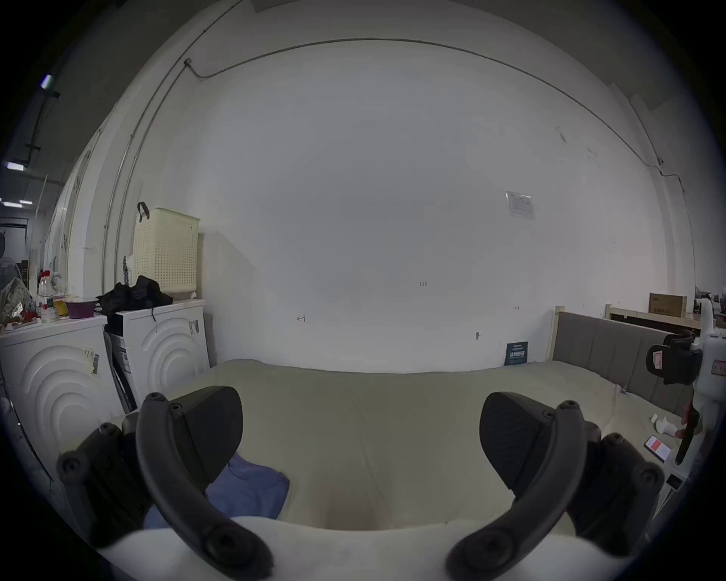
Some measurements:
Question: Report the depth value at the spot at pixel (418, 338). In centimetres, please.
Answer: 110.6 centimetres.

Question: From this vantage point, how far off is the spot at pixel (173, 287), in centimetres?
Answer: Roughly 87.2 centimetres from the viewpoint.

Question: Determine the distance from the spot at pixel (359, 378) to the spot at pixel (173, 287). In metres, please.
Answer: My estimate is 1.125 metres.

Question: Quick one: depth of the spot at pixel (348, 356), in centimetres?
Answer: Somewhere near 112.5 centimetres.

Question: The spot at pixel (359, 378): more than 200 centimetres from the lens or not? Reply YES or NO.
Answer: NO

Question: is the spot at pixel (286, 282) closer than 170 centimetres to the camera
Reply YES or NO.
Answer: YES

